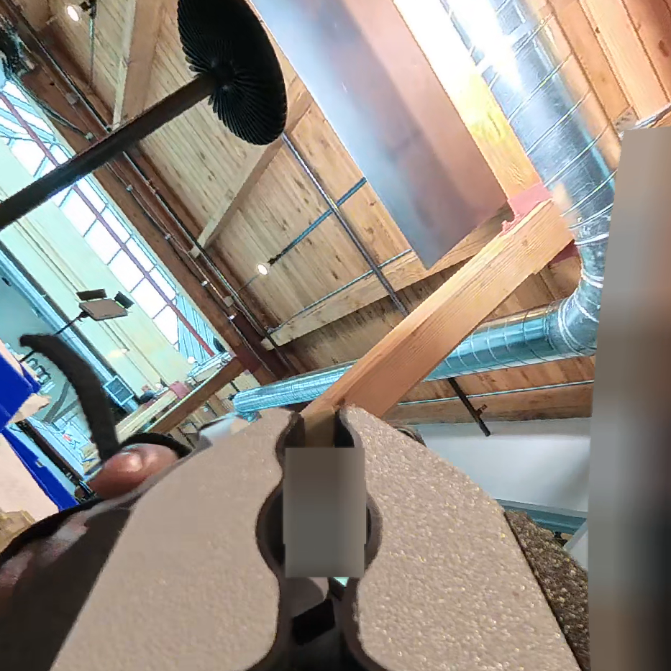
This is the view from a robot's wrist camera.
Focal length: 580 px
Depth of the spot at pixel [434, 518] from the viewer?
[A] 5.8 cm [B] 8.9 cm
[B] 8.9 cm
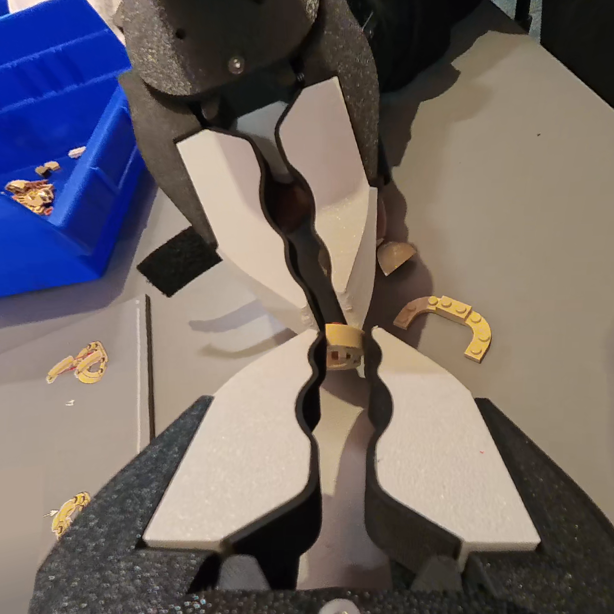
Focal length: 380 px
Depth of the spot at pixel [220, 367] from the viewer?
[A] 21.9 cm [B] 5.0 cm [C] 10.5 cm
[A] 21.9 cm
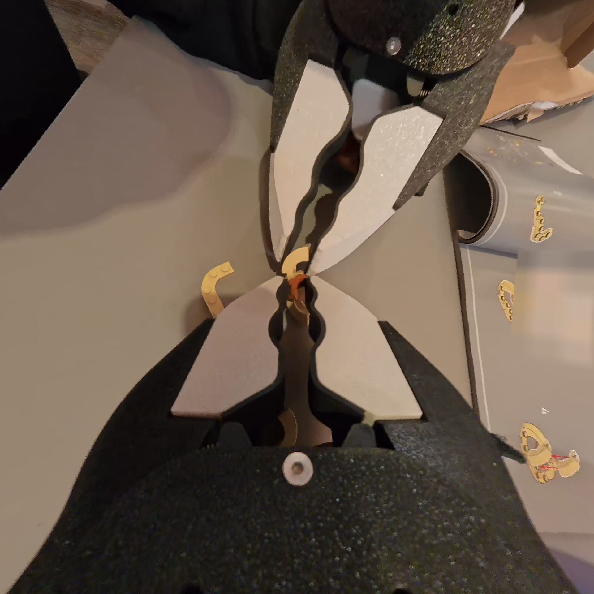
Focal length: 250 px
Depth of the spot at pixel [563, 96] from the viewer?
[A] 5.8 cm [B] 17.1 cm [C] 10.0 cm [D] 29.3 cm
[D] 29.3 cm
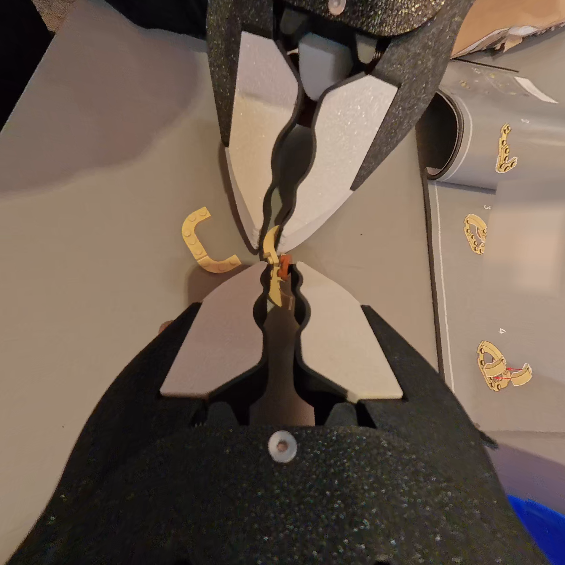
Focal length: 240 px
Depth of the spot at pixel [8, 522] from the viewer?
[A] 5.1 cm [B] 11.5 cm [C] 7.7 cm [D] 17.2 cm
[B] 11.5 cm
